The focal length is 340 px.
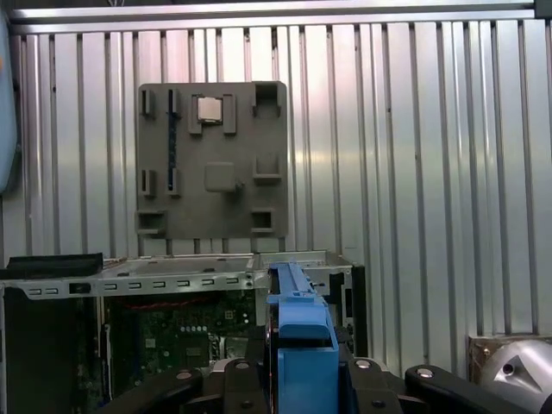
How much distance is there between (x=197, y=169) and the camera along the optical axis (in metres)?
0.476

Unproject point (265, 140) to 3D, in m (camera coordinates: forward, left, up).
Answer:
(0.478, 0.012, 0.099)

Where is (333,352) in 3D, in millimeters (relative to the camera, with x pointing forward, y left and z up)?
(121, -21, -50)

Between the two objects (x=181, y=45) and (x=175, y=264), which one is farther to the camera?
(x=181, y=45)

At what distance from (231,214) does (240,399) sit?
1.288 feet

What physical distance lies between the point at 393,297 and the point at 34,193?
533 millimetres

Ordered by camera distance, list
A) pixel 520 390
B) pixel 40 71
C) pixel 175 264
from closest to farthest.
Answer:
pixel 175 264
pixel 520 390
pixel 40 71

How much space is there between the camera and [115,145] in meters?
0.486

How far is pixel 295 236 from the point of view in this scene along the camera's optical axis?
1.591 feet

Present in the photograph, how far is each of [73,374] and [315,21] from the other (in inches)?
23.28

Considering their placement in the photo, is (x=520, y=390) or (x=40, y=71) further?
(x=40, y=71)

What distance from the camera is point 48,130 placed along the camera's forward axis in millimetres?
485

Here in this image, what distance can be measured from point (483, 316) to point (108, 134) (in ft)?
1.961

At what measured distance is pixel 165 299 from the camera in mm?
318

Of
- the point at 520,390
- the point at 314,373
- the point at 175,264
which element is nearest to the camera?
the point at 314,373

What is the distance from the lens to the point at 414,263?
1.596 feet

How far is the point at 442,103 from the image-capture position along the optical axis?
0.492m

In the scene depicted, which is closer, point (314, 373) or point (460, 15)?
point (314, 373)

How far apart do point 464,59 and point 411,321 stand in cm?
38.8

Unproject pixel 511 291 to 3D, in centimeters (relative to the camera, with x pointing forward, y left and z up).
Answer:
(48.7, -34.1, -11.7)

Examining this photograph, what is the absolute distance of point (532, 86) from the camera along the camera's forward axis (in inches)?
19.44

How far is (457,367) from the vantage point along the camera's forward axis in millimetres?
484

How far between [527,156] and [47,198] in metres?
0.694
